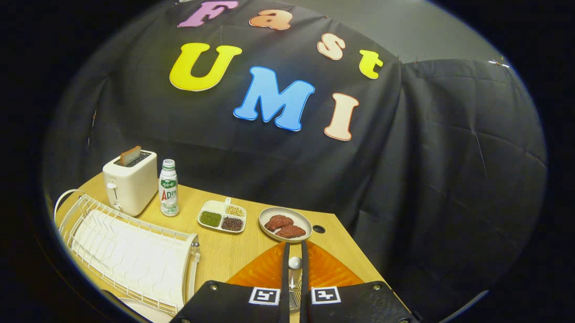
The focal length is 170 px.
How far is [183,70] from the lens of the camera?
1.908ft

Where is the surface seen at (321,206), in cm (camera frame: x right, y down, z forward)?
(20.6, 31.0, 98.5)

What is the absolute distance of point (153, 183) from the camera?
0.45m

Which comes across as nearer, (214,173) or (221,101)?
(221,101)

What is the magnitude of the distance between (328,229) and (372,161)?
1.955ft

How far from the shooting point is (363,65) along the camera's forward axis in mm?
863

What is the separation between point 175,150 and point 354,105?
0.99m

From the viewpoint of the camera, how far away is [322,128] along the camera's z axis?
0.90 meters

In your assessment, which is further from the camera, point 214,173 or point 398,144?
point 398,144

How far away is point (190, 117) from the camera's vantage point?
0.68 meters

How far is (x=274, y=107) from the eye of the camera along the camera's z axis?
796 millimetres

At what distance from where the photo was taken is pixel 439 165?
0.62 metres

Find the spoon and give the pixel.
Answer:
(295, 266)

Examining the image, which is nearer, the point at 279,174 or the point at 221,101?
the point at 221,101

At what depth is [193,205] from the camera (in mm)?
541

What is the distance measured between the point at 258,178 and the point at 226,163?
0.19m

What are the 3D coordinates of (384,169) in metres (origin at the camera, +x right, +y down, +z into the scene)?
(0.590, 0.044, 0.928)

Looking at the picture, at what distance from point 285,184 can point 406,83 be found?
3.748ft
